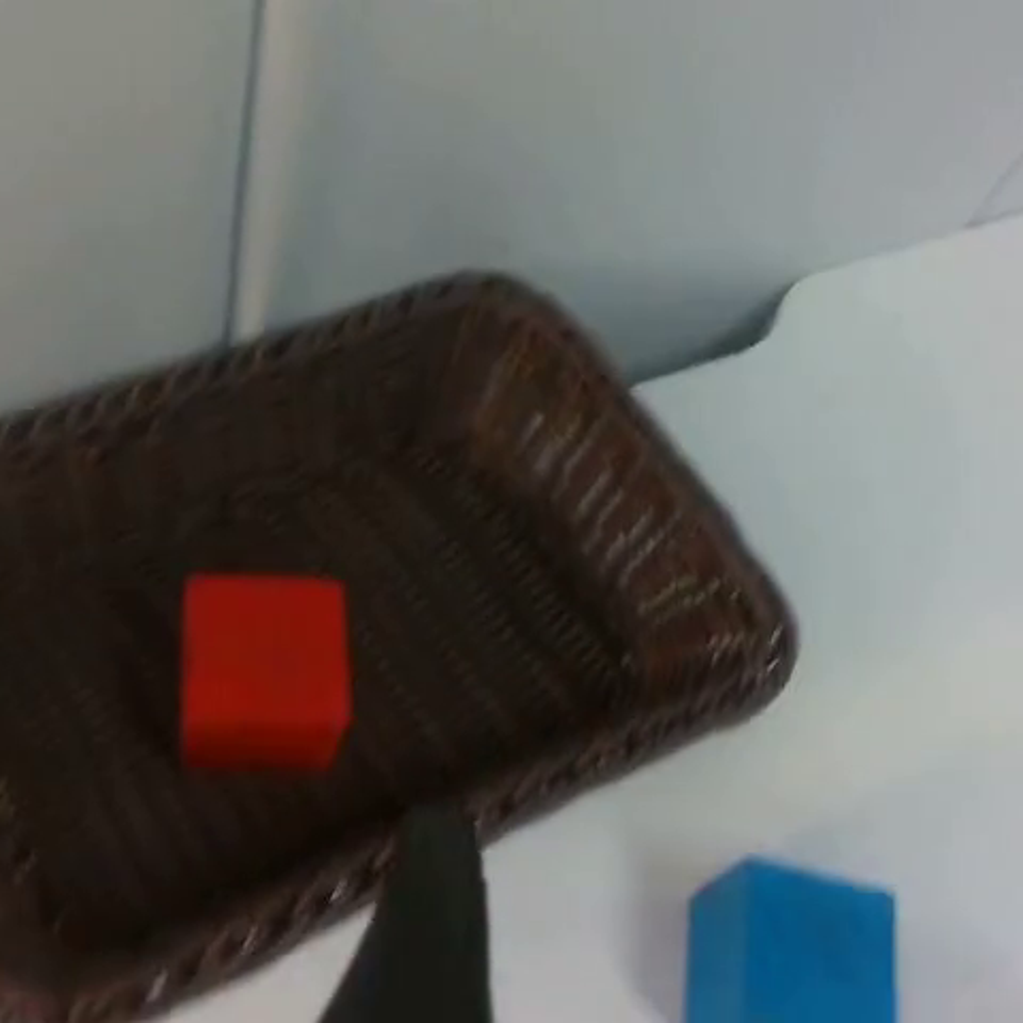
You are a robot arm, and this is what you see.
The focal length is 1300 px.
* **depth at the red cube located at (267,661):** 396 mm
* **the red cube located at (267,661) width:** 50 mm
